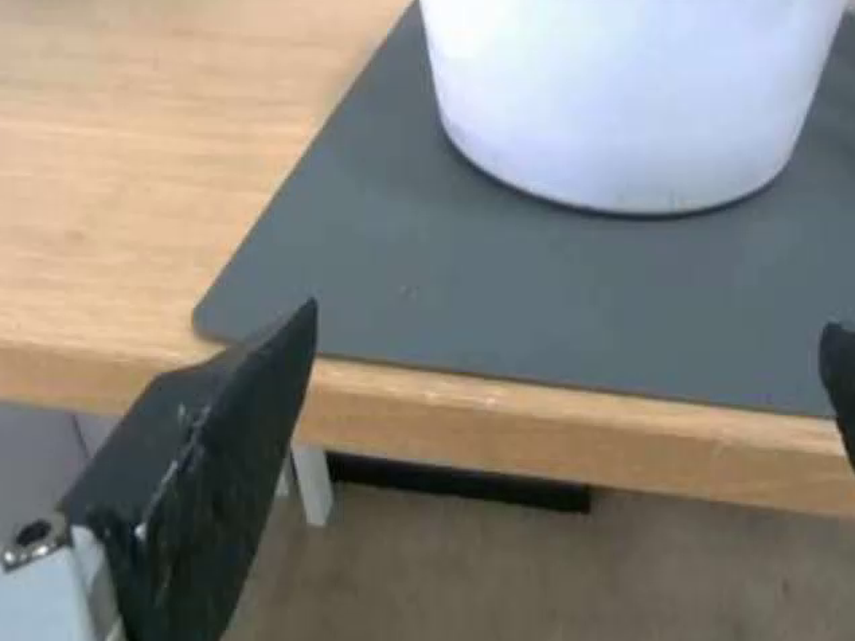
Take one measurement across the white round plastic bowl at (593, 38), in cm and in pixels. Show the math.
Real size ≈ 18.0 cm
Edge pixels: (428, 43), (835, 31)
Size in the image = sqrt((835 - 428)^2 + (43 - 31)^2) = 407 px
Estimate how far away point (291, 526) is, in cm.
117.7
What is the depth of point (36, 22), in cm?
47.2
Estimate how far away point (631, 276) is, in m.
0.268
